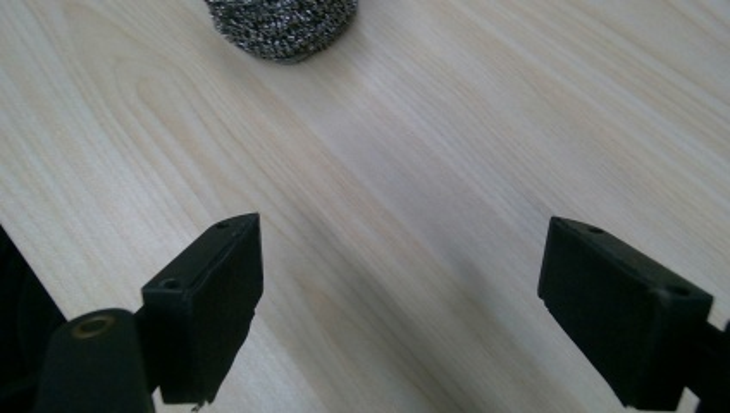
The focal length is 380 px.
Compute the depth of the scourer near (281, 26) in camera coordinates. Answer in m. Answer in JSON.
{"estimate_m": 0.126}
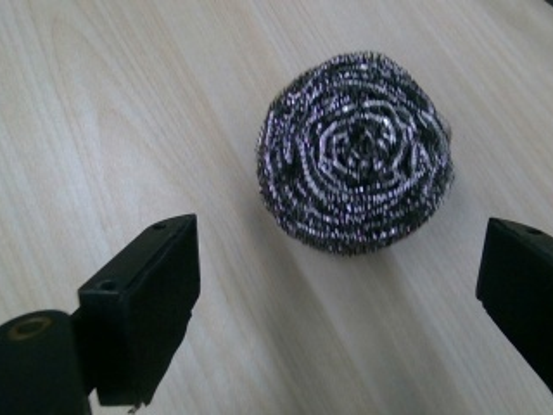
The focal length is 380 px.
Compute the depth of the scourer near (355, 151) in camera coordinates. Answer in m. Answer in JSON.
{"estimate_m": 0.102}
